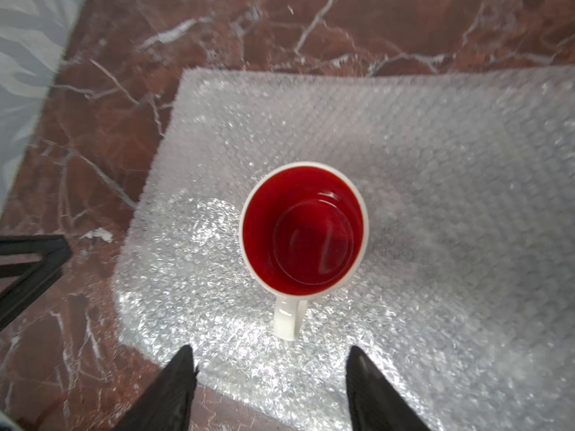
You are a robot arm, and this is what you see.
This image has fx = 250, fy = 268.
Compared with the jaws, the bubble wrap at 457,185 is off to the right.
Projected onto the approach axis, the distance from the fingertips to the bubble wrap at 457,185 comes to 14 centimeters.
